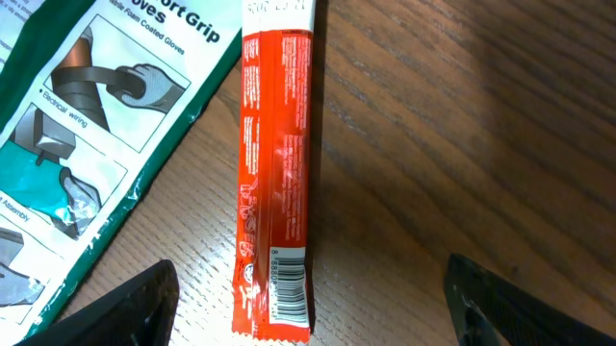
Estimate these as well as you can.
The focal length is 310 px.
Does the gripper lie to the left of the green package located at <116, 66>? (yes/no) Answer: No.
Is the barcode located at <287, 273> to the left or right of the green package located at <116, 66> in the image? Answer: Right.
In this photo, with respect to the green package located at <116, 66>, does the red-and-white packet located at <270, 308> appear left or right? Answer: Right.
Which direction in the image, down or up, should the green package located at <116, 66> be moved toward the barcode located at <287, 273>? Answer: Down.
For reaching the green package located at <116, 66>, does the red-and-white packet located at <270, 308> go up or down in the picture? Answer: Up.
